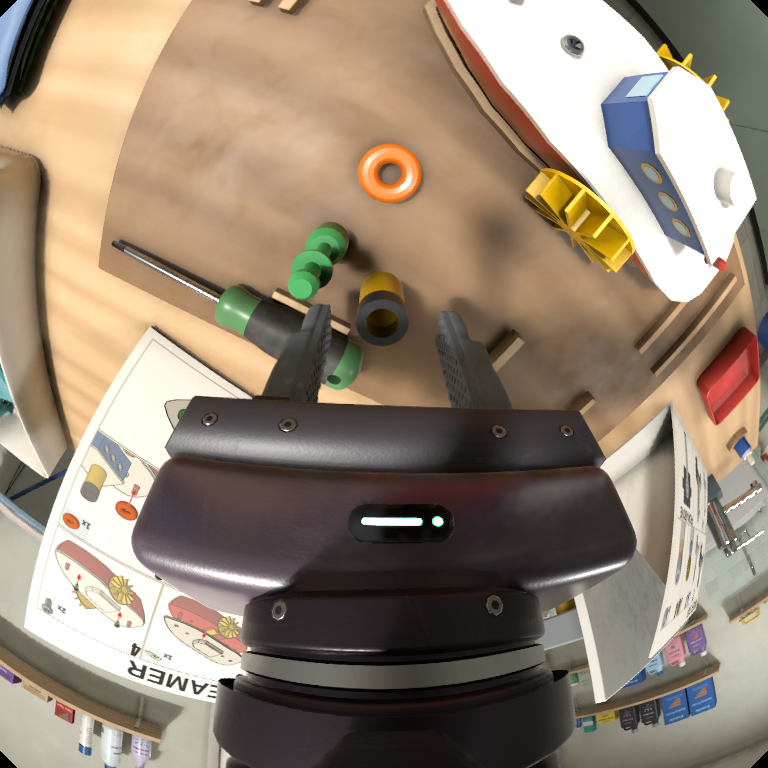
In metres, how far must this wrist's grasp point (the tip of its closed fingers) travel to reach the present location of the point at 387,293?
0.016

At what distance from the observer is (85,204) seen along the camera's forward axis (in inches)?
5.67

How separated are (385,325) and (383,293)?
2.2cm

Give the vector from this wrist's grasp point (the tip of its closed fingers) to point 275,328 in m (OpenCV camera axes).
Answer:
(-0.064, -0.002, 0.019)

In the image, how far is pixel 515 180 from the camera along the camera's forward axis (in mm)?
148

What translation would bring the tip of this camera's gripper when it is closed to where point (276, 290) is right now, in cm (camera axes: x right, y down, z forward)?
(-6.7, -2.8, 2.5)

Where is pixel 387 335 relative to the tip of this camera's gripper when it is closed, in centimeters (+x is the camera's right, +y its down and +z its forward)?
(0.2, 0.5, 0.6)

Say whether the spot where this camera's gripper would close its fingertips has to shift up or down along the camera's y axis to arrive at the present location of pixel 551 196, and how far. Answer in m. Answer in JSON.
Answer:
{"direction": "up", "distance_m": 0.056}

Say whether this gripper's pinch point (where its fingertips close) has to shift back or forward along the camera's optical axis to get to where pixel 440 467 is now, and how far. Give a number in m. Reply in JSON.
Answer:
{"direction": "back", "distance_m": 0.096}

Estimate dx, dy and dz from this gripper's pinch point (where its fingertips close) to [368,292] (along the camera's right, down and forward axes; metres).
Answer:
(-0.009, -0.018, 0.005)

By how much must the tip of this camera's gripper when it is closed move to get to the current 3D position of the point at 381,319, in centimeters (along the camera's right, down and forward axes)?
(-0.2, -0.6, 2.1)

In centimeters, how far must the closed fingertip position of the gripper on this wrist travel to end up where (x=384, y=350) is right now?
6.2

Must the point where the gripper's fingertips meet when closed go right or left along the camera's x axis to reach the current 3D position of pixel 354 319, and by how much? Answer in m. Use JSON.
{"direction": "left", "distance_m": 0.020}

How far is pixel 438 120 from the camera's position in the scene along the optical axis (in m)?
0.129

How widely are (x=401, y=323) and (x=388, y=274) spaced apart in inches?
1.68

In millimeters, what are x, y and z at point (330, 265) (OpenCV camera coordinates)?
(-22, -50, 127)

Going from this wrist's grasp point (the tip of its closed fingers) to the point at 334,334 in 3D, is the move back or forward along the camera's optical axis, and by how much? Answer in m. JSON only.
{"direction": "forward", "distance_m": 0.038}

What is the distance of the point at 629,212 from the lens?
11.0cm

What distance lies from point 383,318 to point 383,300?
0.101 ft

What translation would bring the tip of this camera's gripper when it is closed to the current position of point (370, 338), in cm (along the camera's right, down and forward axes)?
(-0.7, 0.7, 0.5)
